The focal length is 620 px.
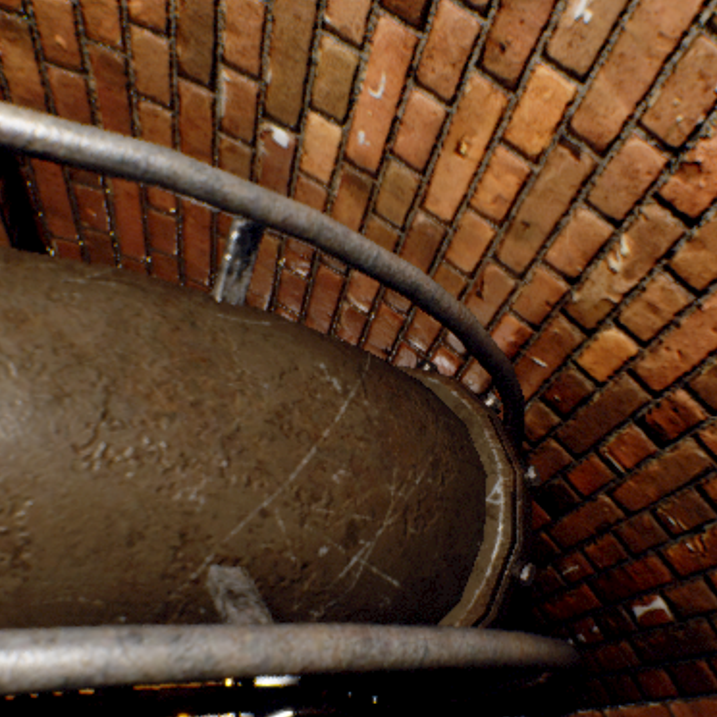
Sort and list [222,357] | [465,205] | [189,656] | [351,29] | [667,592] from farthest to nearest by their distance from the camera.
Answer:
[667,592] > [465,205] > [351,29] > [222,357] > [189,656]

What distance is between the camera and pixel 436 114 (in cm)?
120

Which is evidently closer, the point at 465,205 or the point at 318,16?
the point at 318,16

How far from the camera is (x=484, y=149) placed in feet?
3.89

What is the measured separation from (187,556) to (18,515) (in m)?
0.14

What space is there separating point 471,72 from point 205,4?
0.52 meters

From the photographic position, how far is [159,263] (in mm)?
1884

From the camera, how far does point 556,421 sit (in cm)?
146

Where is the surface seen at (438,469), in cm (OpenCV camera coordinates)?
(11, 15, 78)

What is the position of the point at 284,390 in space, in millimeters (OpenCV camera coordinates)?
(-76, 38, 668)

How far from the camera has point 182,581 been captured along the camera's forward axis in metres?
0.58

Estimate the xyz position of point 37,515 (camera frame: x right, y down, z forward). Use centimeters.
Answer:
(-27, 14, 53)

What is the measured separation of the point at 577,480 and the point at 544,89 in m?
0.90

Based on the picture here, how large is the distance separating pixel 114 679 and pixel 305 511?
250 mm

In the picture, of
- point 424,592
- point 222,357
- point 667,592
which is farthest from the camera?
point 667,592

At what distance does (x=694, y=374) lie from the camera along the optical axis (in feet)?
3.70

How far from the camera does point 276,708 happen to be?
1010 mm

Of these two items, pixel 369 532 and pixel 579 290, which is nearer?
pixel 369 532

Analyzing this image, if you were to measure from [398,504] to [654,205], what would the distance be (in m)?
0.70

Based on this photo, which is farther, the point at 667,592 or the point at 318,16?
the point at 667,592

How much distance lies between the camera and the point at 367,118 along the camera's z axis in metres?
1.28

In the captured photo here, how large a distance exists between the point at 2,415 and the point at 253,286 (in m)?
1.31

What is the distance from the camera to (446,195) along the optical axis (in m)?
1.30
